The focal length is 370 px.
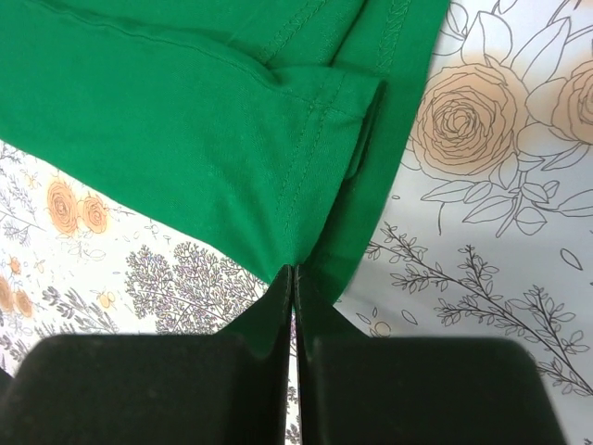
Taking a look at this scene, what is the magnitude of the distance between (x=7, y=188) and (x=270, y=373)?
1.200ft

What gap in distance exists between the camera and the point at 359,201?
15.1 centimetres

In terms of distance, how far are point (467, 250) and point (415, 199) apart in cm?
2.7

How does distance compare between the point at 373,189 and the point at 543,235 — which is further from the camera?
the point at 373,189

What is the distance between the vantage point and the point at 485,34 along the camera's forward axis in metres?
0.120

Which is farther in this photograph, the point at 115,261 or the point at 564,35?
the point at 115,261

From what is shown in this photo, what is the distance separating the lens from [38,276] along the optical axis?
31.8 cm

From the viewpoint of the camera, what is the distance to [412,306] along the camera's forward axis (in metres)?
0.154

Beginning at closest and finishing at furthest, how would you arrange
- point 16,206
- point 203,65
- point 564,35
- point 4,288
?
point 564,35
point 203,65
point 16,206
point 4,288

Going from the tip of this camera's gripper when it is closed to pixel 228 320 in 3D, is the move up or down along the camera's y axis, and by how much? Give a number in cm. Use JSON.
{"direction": "down", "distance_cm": 3.5}

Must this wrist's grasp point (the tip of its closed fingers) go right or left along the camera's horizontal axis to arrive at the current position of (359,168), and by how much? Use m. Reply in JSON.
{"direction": "right", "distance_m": 0.027}

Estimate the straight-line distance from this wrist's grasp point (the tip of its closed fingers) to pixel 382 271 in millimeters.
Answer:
39

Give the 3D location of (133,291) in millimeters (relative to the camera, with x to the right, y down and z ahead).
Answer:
(-113, 45, 251)

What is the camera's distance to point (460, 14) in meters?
0.123

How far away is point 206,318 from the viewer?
0.721ft

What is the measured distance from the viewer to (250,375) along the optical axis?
44 millimetres

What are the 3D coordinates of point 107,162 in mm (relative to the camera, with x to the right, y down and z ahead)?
(-118, -40, 225)

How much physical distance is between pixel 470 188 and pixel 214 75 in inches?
4.83

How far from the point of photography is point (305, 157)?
0.152m

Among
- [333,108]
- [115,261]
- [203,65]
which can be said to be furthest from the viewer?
[115,261]

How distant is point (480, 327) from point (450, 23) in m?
0.113

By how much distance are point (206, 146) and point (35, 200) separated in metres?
0.201

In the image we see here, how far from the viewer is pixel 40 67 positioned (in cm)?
24.1

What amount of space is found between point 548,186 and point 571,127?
0.77 inches

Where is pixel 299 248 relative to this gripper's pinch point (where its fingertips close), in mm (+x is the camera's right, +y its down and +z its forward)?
(3, -9, 9)

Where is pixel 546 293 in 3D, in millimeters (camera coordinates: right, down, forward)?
(89, 24, 128)

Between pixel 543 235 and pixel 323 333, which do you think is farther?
pixel 543 235
